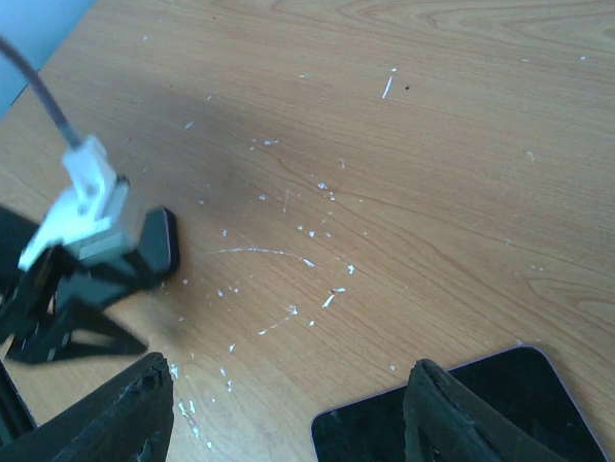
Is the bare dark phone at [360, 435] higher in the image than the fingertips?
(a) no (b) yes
(a)
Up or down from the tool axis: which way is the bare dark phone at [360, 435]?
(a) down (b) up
(a)
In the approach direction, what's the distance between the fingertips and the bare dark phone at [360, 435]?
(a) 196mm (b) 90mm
(b)
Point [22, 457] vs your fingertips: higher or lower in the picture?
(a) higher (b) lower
(b)
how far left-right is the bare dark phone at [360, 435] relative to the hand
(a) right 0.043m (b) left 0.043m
(a)
